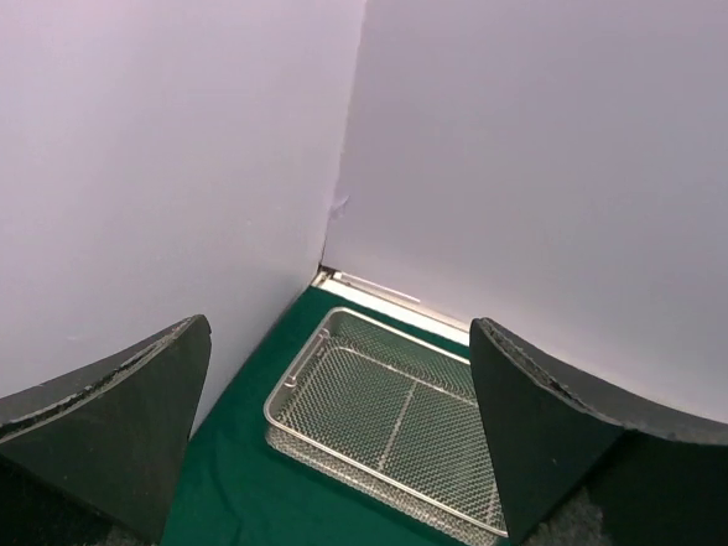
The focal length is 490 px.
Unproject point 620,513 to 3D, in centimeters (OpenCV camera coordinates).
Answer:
(3.5, 3.2, 6.6)

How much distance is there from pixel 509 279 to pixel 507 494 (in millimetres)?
785

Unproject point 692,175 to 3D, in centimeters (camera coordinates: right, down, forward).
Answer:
(45.7, -13.6, 67.5)

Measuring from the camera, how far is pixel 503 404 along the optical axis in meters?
0.117

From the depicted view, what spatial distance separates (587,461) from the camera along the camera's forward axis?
7.4 cm

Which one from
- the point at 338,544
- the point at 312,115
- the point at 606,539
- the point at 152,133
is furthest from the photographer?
the point at 312,115

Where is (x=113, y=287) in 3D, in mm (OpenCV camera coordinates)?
(-205, 12, 394)

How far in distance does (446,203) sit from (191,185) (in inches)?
19.31

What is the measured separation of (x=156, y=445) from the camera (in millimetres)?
109

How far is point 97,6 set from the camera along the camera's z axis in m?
0.280

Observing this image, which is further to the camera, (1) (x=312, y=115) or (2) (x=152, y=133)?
(1) (x=312, y=115)

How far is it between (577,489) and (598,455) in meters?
0.010

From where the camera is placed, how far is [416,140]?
79.0 centimetres

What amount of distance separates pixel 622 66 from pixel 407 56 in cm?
29.1

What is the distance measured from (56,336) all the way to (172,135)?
6.99 inches

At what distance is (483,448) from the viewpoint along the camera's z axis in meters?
0.716

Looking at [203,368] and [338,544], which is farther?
[338,544]

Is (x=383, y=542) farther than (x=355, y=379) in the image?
No

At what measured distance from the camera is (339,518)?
603 millimetres

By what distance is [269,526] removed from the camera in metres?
0.579

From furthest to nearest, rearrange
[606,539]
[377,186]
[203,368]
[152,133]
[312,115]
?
[377,186]
[312,115]
[152,133]
[203,368]
[606,539]

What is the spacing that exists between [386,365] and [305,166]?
345 mm

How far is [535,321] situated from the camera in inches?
35.15
